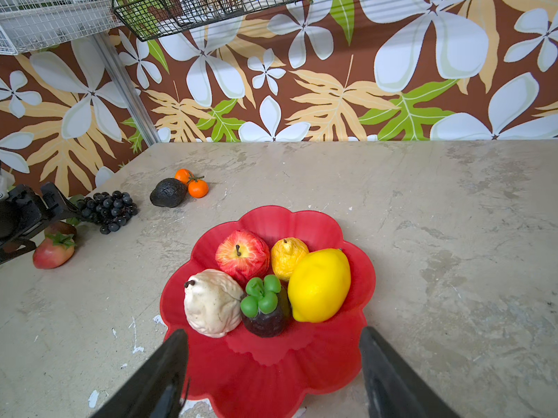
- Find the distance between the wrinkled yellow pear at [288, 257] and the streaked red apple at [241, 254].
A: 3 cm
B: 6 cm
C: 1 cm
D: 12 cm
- B
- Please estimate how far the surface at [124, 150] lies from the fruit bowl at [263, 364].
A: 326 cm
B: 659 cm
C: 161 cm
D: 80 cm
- D
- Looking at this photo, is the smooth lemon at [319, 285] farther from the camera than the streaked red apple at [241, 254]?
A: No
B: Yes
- A
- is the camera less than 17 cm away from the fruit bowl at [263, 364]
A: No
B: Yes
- A
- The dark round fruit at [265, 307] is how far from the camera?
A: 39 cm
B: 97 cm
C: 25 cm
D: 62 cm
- C
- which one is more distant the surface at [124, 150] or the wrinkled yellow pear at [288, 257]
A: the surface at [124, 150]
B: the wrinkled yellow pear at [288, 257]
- A
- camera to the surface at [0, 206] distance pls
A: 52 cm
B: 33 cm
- B
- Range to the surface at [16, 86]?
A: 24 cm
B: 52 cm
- B
